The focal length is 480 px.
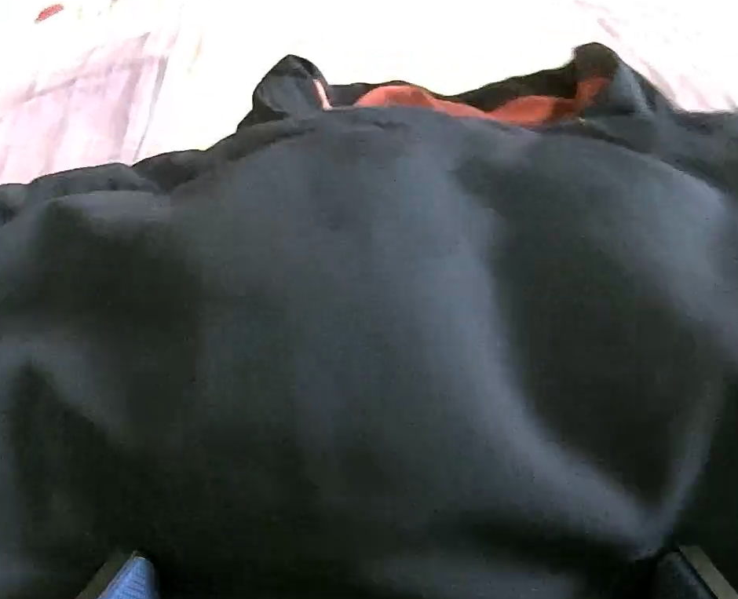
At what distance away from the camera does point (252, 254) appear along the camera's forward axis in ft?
0.302

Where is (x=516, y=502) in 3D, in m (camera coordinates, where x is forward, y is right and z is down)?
(0.080, 0.027, 0.036)

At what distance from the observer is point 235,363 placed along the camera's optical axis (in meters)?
0.087

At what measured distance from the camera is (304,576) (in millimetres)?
84

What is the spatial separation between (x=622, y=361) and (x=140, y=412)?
0.098m

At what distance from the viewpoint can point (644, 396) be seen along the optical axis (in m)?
0.084

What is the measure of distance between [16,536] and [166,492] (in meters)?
0.053

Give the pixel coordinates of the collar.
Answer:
[455, 104]

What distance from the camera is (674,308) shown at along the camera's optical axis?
0.281ft

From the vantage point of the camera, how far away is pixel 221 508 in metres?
0.086

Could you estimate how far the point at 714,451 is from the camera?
83 mm

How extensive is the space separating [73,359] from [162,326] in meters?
0.027

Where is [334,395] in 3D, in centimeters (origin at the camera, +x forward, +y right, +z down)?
(8.5, -0.6, 1.7)

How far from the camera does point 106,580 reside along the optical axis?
76mm

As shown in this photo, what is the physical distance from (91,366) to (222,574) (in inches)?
2.12
